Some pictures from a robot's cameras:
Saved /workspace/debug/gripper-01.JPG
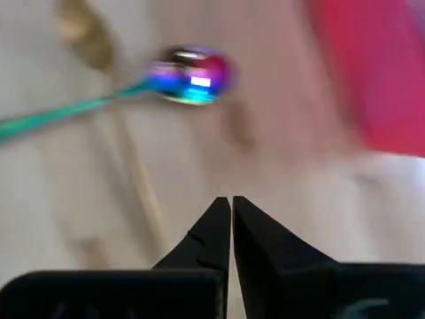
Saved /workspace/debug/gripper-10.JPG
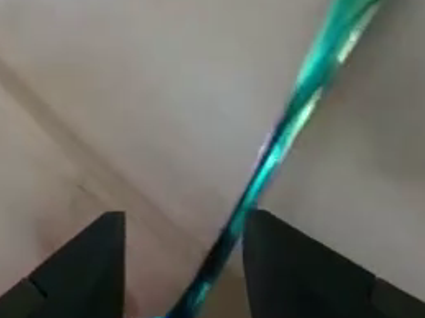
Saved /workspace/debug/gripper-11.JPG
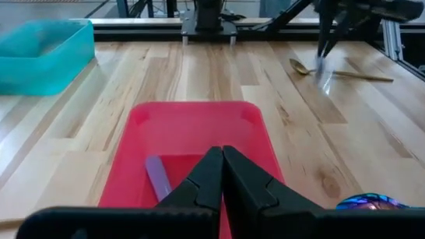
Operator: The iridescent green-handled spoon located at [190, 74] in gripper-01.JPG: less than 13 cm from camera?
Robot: No.
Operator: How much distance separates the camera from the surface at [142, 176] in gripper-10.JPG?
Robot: The camera is 13.9 cm from the surface at [142, 176] in gripper-10.JPG.
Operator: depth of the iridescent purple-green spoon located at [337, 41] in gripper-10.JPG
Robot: Around 12.0 cm.
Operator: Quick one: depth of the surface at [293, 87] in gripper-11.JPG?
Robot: Depth: 42.1 cm.
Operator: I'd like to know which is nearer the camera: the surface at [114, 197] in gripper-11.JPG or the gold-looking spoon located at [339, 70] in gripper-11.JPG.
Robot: The surface at [114, 197] in gripper-11.JPG is closer.
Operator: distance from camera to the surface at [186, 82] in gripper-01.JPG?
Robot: About 15.9 cm from the camera.
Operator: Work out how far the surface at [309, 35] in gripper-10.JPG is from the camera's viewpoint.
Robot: That's 12.6 cm.
